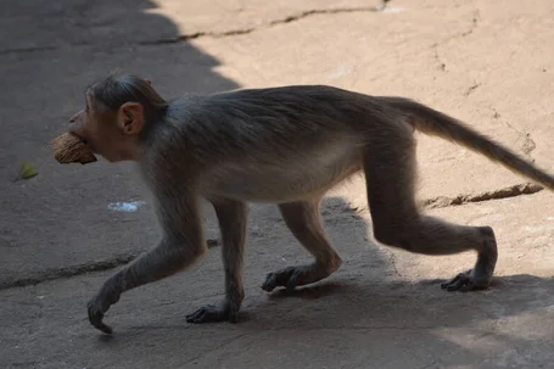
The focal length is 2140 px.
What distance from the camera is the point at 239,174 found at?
9.61 m

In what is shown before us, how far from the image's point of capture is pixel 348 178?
1001 cm

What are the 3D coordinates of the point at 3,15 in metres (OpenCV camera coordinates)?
(-2.58, -1.59, 20.10)

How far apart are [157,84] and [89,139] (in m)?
6.46

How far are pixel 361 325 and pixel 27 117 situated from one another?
6784 mm

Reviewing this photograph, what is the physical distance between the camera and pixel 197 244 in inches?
375

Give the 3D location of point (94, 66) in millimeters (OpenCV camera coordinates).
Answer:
(-1481, -957, 17335)

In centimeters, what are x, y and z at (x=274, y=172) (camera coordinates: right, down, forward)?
(-1, -5, 959)

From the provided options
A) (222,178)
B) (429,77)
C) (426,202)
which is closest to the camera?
(222,178)

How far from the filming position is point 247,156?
9491 millimetres

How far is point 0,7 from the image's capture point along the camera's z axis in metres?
20.6

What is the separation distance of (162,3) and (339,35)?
9.58 feet

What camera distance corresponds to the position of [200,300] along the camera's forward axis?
10586mm

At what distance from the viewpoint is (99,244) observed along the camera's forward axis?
11.9m

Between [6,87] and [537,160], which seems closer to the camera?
[537,160]

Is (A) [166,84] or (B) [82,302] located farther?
(A) [166,84]

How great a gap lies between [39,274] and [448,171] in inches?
104

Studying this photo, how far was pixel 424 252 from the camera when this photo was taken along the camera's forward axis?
31.3 feet

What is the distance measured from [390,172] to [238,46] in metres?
8.21

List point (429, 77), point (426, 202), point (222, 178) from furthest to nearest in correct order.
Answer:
point (429, 77), point (426, 202), point (222, 178)

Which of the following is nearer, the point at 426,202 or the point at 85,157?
the point at 85,157

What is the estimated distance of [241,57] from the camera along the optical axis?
17054 mm

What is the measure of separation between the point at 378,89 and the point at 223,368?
257 inches
